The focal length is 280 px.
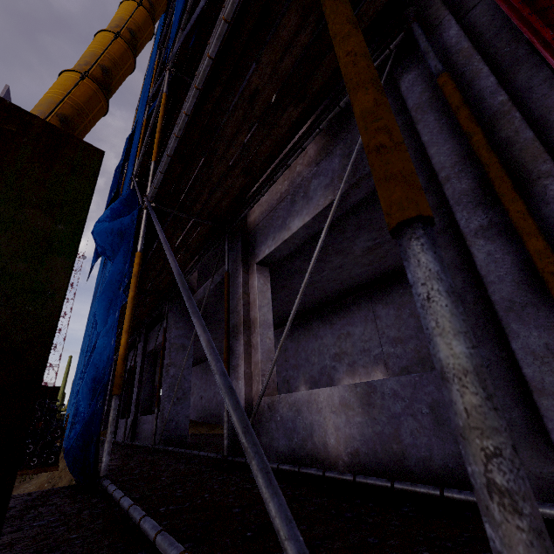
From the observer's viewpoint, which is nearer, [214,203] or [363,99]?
[363,99]

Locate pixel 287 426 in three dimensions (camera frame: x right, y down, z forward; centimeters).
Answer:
(13, 187, 350)

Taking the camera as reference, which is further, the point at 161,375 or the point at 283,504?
the point at 161,375

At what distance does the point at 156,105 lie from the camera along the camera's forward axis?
7.12m

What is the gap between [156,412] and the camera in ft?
23.3

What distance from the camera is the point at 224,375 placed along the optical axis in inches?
42.6

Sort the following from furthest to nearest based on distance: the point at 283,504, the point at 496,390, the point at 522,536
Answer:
the point at 496,390
the point at 283,504
the point at 522,536

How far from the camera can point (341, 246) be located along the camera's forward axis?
5.62 m

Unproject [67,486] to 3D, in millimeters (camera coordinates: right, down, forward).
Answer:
(-2576, 2578, 3460)

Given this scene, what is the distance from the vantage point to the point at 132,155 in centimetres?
1192

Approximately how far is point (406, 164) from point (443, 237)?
2.06m

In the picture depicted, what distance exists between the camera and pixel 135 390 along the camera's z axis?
10445mm

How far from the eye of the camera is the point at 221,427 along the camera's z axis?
1248 centimetres

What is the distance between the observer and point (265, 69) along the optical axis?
309 cm

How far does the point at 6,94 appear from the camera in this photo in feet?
105

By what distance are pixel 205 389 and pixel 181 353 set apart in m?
8.65

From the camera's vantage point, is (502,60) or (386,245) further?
(386,245)

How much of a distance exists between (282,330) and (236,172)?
7338 mm

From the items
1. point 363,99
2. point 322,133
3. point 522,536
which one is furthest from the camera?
point 322,133

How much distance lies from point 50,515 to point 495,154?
440 cm

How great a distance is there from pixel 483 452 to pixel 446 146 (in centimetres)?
260

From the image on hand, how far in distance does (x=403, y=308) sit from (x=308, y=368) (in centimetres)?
377

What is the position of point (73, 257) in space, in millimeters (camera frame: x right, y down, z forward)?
(-704, -68, 972)
